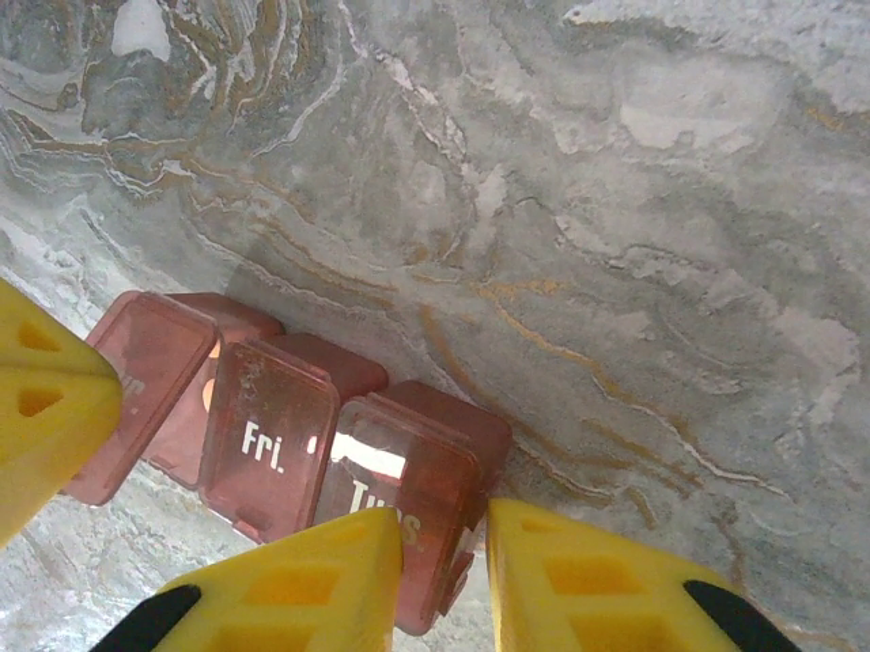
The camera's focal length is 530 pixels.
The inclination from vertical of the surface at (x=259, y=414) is 87 deg.
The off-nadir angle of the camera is 25 deg.
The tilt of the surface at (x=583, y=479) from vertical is 90 deg.
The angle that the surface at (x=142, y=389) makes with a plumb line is 68 deg.
